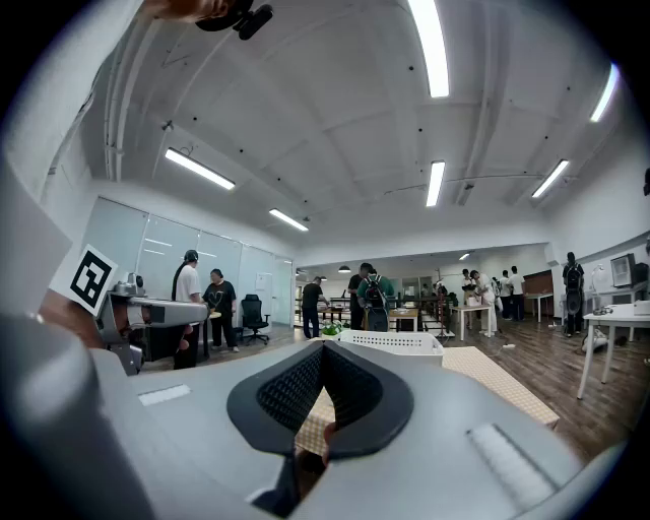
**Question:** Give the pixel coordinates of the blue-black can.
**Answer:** No blue-black can in view, so I can't say.

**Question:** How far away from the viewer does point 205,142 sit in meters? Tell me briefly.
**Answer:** Along the camera's viewing axis, point 205,142 is 1.87 meters out.

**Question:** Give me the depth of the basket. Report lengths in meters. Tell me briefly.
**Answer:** Seen from the camera, the basket lies at a depth of 0.53 meters.

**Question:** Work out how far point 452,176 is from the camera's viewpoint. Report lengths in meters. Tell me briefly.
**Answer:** The distance between the lens and point 452,176 is 2.39 meters.

